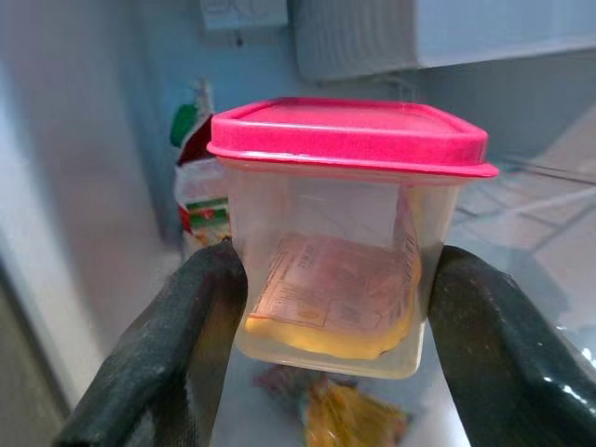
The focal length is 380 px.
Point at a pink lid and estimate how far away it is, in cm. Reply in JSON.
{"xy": [382, 135], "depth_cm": 7.4}
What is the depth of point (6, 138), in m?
0.114
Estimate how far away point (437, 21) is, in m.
0.196
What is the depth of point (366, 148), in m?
0.075
